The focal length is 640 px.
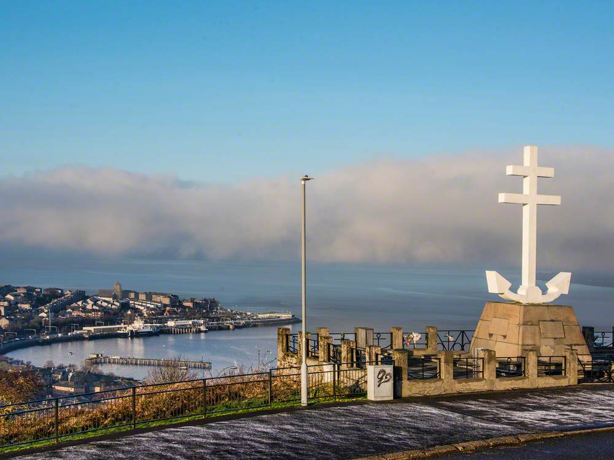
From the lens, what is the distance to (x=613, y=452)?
12.8 meters

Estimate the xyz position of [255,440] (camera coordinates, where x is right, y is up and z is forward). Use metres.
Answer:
(-1.10, -4.54, 13.87)

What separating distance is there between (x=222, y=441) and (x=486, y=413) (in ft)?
22.8

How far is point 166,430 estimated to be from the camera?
1513 centimetres

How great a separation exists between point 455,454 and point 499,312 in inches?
465

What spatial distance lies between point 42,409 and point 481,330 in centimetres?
1560

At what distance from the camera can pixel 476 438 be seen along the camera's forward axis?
13900 millimetres

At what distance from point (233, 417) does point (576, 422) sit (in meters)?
8.42

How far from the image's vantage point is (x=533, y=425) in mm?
15118

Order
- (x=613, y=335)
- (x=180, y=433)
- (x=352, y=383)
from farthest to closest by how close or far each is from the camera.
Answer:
1. (x=613, y=335)
2. (x=352, y=383)
3. (x=180, y=433)

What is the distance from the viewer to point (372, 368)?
17.8 meters

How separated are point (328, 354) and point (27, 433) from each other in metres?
10.9

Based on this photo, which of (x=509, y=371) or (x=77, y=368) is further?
(x=77, y=368)

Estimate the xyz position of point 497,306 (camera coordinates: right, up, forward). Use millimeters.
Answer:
(7211, -2905, 24272)

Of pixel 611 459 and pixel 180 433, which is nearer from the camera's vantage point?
pixel 611 459

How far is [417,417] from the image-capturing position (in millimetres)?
15825

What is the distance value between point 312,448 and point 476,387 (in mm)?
7643

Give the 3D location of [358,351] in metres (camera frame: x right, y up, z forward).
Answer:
(2.01, -4.69, 24.79)

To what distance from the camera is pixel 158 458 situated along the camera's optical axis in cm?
1266

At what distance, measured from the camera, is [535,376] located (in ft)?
64.4

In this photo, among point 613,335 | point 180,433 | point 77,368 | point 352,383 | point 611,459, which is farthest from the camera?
point 77,368

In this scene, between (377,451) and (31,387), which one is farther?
(31,387)

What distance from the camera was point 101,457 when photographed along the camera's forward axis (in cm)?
1281
